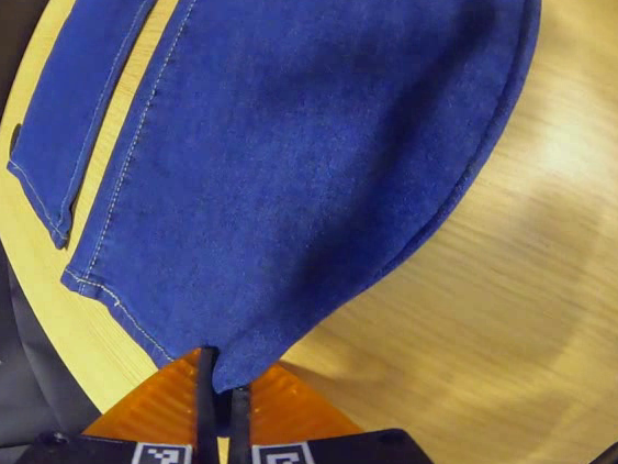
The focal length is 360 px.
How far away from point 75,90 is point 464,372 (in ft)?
1.116

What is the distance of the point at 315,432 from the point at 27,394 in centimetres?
57.3

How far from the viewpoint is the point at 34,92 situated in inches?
11.02

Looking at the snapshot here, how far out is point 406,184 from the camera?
0.108 meters

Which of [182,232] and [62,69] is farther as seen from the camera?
[62,69]

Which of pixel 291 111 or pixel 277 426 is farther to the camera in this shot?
pixel 291 111

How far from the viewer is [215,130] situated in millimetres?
148

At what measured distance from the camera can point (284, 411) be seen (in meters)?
0.092

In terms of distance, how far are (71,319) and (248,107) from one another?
0.227 meters

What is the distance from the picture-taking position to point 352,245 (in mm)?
117

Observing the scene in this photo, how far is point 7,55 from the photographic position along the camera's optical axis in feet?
0.996

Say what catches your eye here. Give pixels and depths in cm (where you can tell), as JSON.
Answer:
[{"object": "jeans", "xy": [293, 78], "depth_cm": 12.8}, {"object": "tabletop", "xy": [579, 231]}]

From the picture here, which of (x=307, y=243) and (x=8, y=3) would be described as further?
(x=8, y=3)

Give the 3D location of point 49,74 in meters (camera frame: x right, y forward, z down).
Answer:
(-0.268, 0.261, -0.188)

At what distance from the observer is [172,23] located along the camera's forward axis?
0.542ft

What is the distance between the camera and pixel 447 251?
0.109m

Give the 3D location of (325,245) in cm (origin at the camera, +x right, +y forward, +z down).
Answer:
(0.6, 12.2, 0.5)

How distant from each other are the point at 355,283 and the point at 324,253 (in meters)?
0.016
